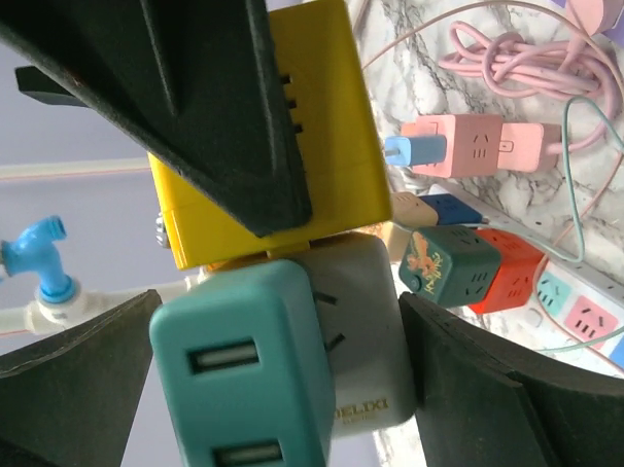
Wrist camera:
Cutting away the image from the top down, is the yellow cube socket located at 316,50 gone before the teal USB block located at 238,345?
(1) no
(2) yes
(2)
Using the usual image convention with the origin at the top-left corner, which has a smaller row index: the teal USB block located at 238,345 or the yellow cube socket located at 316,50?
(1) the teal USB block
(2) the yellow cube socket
(2)
